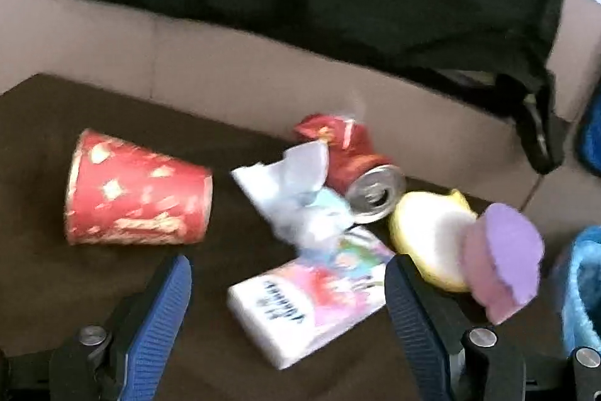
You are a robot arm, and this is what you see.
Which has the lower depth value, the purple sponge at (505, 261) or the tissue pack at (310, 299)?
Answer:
the tissue pack
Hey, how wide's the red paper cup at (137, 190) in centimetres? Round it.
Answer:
around 6 cm
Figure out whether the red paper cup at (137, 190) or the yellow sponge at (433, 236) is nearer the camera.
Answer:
the red paper cup
